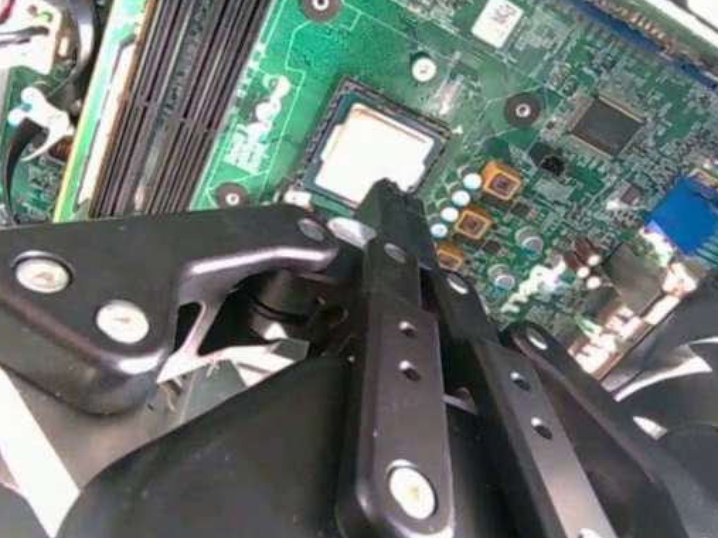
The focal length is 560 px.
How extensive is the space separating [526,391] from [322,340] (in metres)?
0.039

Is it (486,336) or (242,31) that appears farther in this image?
(242,31)

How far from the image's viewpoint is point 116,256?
80 millimetres

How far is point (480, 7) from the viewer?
0.560ft

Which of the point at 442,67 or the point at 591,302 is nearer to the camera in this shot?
the point at 442,67

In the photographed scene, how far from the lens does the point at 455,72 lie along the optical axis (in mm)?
182

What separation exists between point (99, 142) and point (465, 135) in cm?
12.0

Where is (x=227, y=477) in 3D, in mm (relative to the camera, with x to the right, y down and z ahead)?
(-15, 23, 62)

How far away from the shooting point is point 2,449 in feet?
0.231

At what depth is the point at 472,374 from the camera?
97 mm

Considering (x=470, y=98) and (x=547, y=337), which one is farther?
(x=470, y=98)

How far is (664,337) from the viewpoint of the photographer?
0.580 ft

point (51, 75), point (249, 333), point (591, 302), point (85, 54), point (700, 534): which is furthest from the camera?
point (591, 302)

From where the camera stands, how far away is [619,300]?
0.747 feet

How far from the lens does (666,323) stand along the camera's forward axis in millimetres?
174

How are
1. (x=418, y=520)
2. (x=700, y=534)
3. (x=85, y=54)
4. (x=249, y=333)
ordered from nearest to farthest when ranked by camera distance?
(x=418, y=520) → (x=700, y=534) → (x=249, y=333) → (x=85, y=54)

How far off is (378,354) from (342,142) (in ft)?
0.388

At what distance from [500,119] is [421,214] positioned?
6.1 centimetres

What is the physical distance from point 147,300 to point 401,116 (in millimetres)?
130

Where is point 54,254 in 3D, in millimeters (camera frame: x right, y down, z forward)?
(-41, -2, 74)

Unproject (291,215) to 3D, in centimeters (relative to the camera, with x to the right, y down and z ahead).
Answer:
(-1.4, -1.1, 11.2)

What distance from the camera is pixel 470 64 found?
18.1cm
